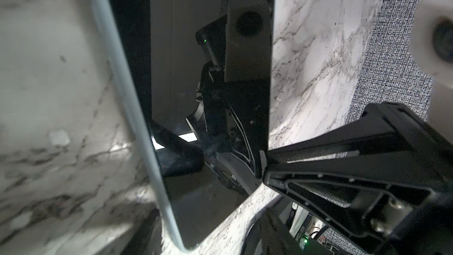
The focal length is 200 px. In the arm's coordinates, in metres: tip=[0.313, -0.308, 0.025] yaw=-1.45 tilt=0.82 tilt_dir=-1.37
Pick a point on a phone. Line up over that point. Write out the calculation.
Phone: pixel (198, 110)
Spot straight below the gripper: (182, 200)
Error right in the image ≈ 0.011 m
Error up in the image ≈ 0.044 m
Image right, in the arm's axes = (cos(yaw), sin(yaw)) = (cos(-1.45), sin(-1.45)) = (0.121, -0.993)
Image up, in the arm's axes = (-sin(yaw), cos(yaw)) = (0.993, 0.121)
Move = error right * image right + error up * image up = 0.011 * (0.121, -0.993) + 0.044 * (0.993, 0.121) = (0.045, -0.006) m
Goal = tip + move = (0.313, -0.308) + (0.045, -0.006) = (0.358, -0.314) m
Distance to move = sqrt(0.045^2 + (-0.006)^2) = 0.045 m
Lined up already (within 0.02 m)? 0.045 >= 0.02, so no
